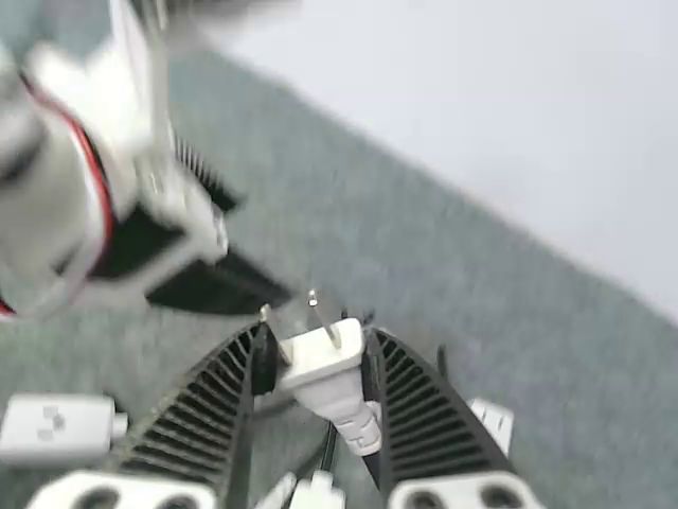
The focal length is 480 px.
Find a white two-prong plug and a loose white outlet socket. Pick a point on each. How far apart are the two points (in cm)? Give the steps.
White two-prong plug: pixel (323, 371), depth ~ 11.5 cm
Loose white outlet socket: pixel (58, 425), depth ~ 24.4 cm
Offset across the image ~ 15.4 cm
Depth offset = 24.4 - 11.5 = 12.9 cm
Distance = sqrt(offset across the image**2 + depth offset**2) = sqrt(15.4**2 + 12.9**2) = 20.1 cm
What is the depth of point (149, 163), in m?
0.124
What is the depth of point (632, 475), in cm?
34.2
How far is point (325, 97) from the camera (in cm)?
52.3
